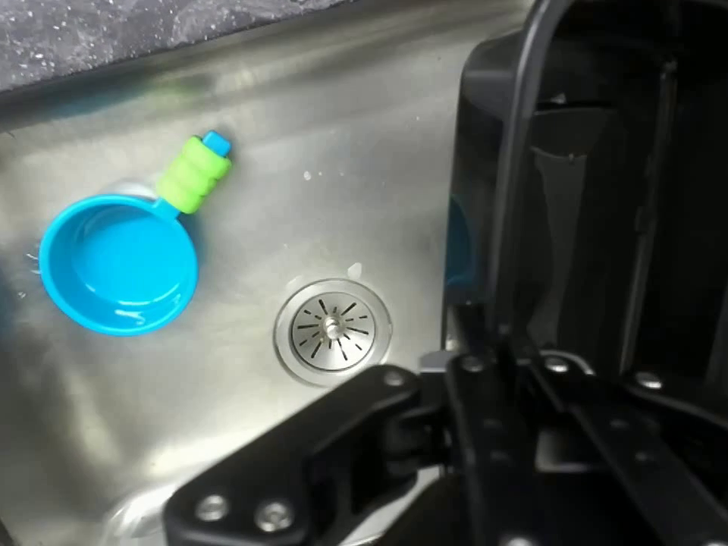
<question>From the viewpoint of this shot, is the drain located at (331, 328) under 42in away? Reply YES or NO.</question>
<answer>YES</answer>
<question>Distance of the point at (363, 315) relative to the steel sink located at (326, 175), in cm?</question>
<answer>approx 14.1cm</answer>
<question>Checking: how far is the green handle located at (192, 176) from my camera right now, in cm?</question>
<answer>Roughly 42.7cm from the viewpoint.</answer>
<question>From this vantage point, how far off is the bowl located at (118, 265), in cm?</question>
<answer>Somewhere near 48.7cm.</answer>
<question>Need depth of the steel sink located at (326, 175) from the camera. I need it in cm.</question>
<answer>49.8cm from the camera.</answer>
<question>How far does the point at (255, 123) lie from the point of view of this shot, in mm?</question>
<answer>About 475mm from the camera.</answer>
